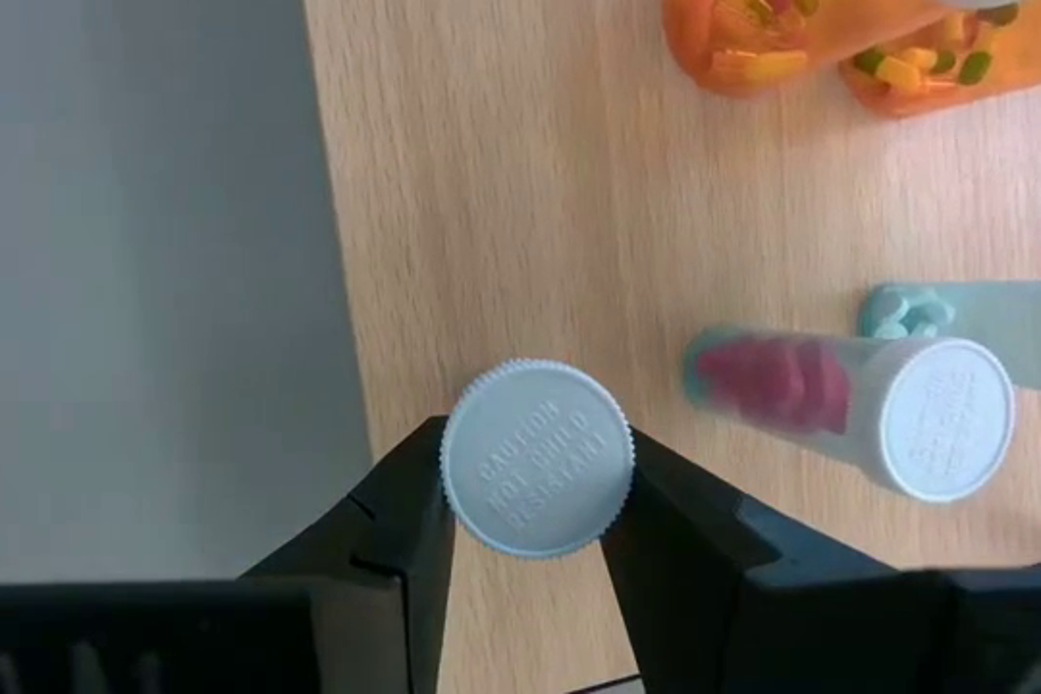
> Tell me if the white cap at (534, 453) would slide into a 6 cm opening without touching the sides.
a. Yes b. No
a. Yes
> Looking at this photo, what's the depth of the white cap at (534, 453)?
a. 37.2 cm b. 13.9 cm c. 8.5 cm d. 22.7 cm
c. 8.5 cm
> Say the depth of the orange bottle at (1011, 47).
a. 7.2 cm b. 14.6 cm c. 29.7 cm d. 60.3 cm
b. 14.6 cm
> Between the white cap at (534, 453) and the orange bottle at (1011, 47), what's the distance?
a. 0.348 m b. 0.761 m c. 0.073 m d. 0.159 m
d. 0.159 m
